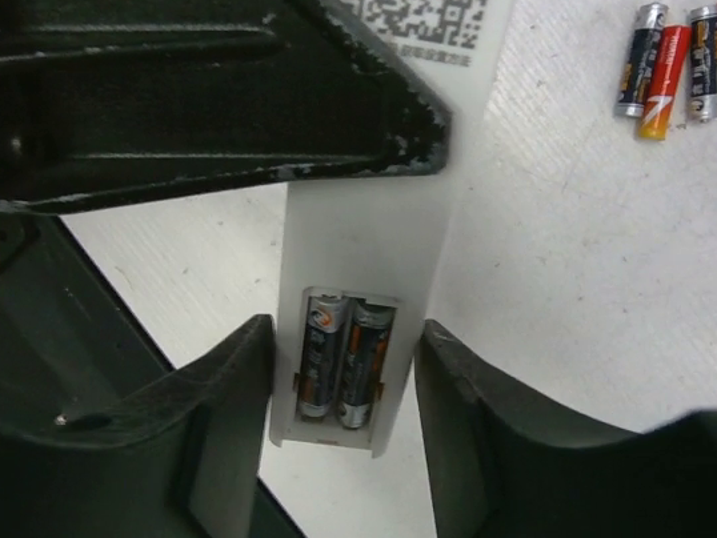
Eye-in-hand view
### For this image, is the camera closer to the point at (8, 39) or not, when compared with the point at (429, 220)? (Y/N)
Y

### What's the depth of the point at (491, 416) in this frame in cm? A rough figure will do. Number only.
8

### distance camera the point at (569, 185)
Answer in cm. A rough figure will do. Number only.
23

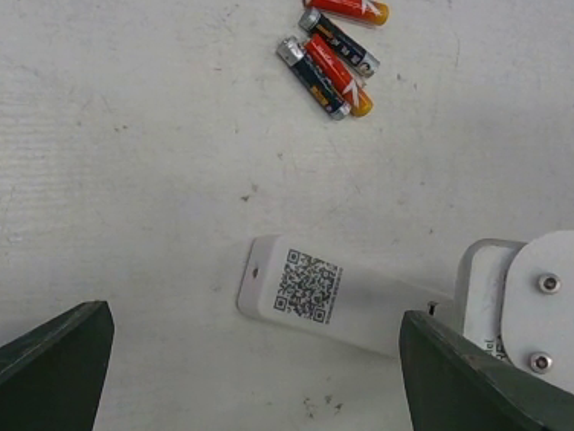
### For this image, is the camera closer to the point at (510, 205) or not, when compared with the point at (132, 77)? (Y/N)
N

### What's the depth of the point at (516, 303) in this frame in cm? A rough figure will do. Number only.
15

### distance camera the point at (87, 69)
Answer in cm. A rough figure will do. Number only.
23

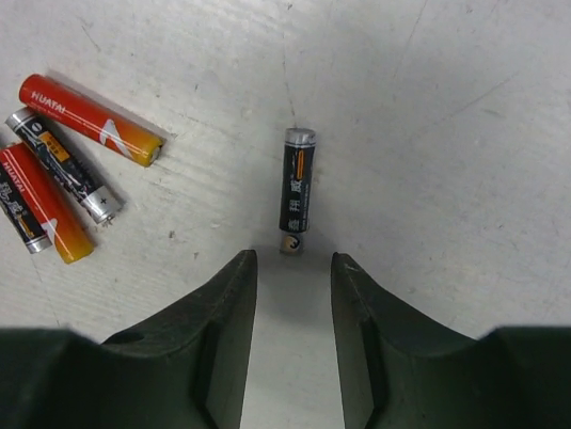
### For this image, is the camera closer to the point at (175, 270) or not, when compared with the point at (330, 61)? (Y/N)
N

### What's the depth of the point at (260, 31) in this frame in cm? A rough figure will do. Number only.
13

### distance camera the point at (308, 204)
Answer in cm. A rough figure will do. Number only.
14

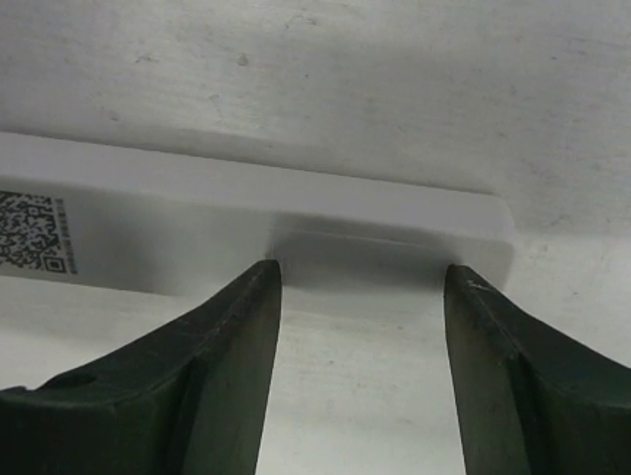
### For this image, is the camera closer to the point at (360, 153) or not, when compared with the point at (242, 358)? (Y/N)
N

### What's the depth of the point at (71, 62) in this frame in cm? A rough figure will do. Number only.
15

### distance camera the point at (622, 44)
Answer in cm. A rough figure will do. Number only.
12

